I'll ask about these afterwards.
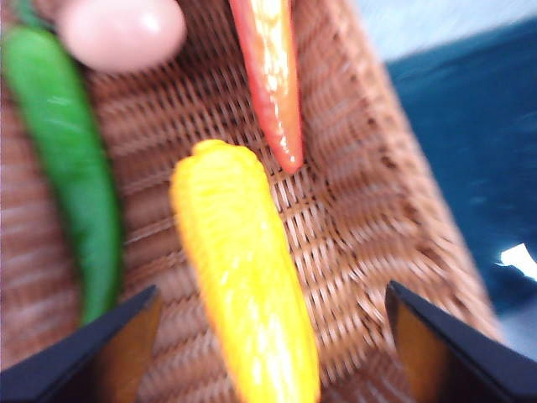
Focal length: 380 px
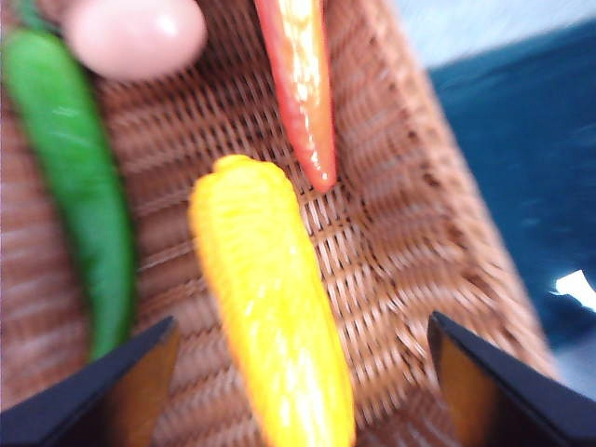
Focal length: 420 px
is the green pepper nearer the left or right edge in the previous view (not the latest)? Left.
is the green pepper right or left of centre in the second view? Left.
